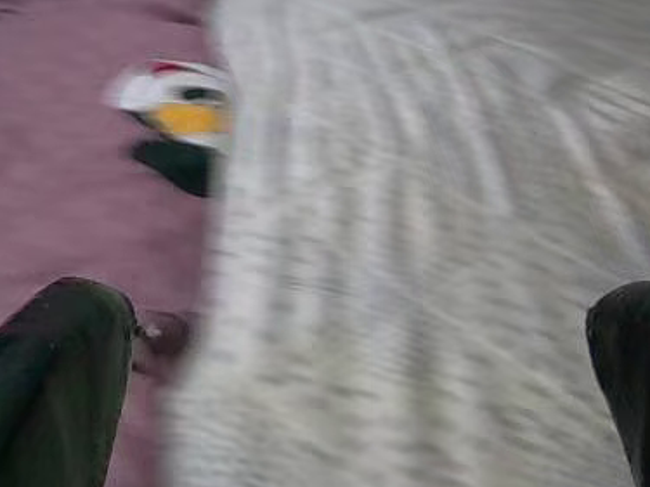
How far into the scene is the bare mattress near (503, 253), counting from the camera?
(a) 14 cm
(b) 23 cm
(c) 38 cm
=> (c)
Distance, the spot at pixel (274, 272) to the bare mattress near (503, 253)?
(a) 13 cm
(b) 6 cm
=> (a)
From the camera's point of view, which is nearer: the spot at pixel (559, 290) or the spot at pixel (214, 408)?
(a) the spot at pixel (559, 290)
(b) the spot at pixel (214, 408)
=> (b)
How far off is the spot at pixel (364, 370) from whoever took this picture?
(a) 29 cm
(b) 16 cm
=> (a)
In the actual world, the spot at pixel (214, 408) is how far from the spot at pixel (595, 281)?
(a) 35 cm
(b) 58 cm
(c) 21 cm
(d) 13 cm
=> (c)
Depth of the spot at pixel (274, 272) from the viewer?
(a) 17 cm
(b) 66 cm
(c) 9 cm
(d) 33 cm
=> (d)
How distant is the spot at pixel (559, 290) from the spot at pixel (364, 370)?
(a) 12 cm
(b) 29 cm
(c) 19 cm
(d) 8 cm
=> (a)
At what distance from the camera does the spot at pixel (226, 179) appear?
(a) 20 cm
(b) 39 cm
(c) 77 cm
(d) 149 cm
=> (b)
